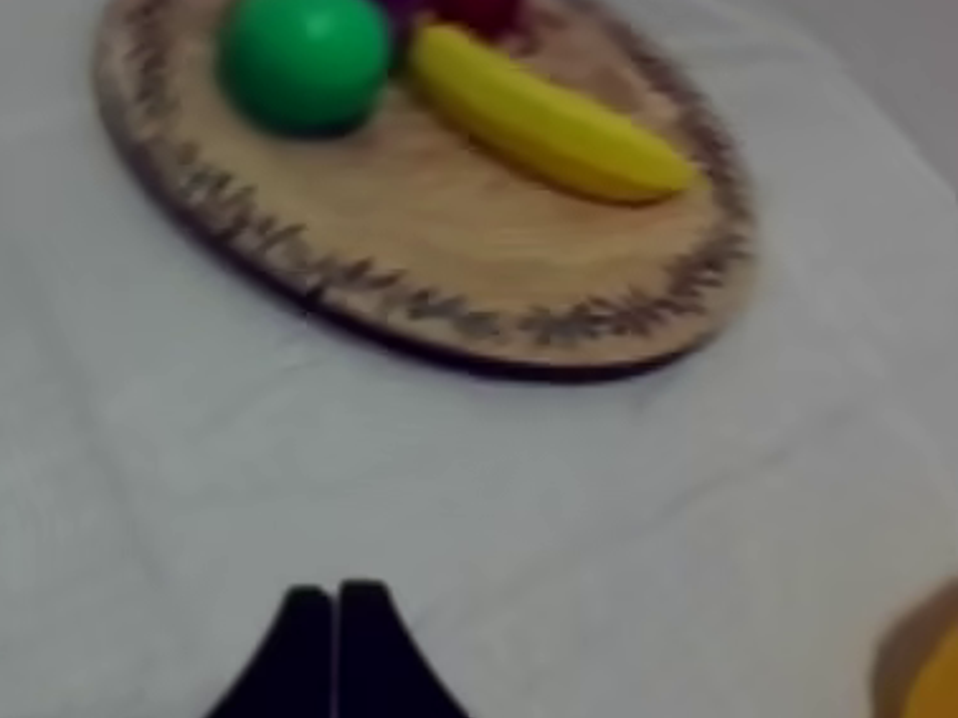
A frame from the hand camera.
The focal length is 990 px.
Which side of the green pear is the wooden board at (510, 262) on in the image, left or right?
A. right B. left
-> A
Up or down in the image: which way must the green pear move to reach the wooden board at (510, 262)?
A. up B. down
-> B
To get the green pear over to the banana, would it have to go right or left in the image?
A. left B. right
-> B
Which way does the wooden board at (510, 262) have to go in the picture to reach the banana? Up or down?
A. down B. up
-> B
